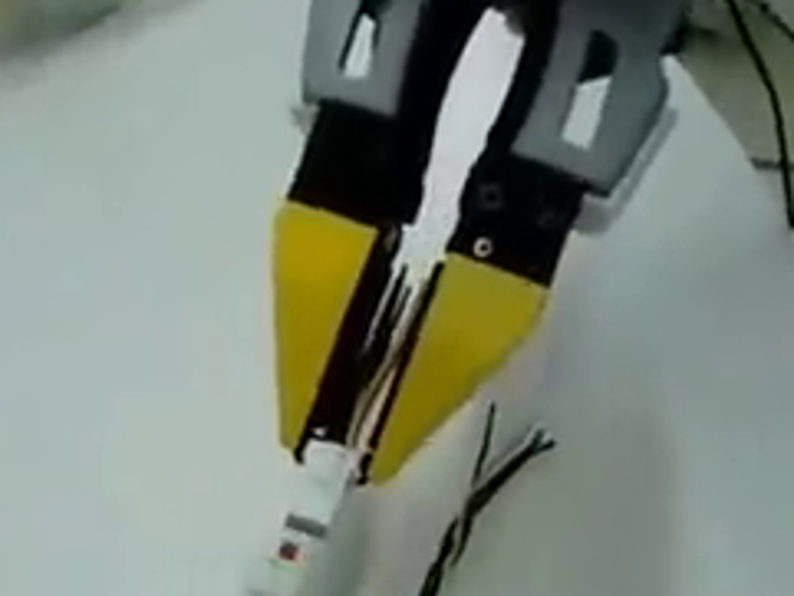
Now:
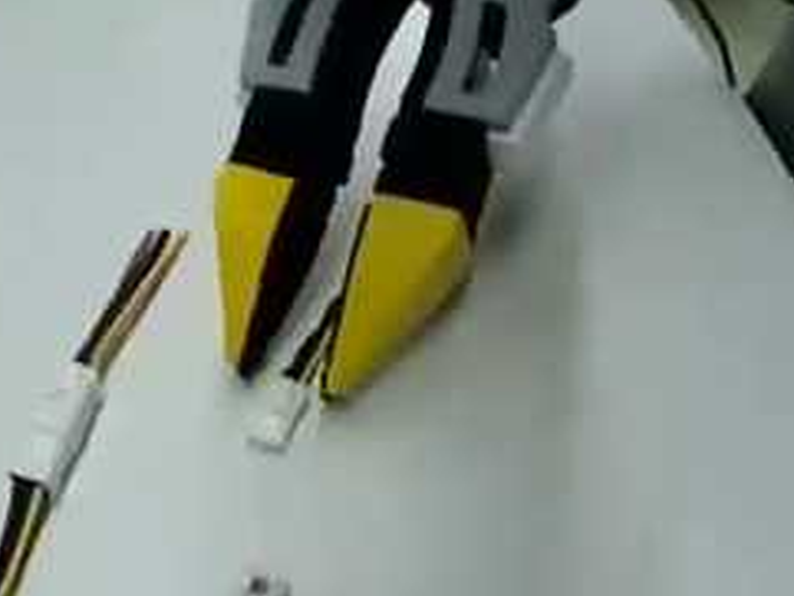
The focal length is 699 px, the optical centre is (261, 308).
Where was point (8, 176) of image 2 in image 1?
[101, 352]
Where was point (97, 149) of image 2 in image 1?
[190, 325]
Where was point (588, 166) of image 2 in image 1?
[665, 336]
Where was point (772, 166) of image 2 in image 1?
out of view
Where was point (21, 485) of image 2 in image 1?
out of view
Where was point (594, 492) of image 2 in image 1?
out of view
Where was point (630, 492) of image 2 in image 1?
out of view
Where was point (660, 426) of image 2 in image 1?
out of view
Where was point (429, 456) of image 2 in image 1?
out of view
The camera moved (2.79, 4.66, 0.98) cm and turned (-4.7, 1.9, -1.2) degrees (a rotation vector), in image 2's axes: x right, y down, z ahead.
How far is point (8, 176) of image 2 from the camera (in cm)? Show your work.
Same point in image 1: (101, 352)
Lens distortion: too large to triangulate
Depth by eye ~ 26.3 cm
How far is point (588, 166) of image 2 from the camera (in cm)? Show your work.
Same point in image 1: (665, 336)
Lens distortion: too large to triangulate
Depth by eye ~ 23.3 cm
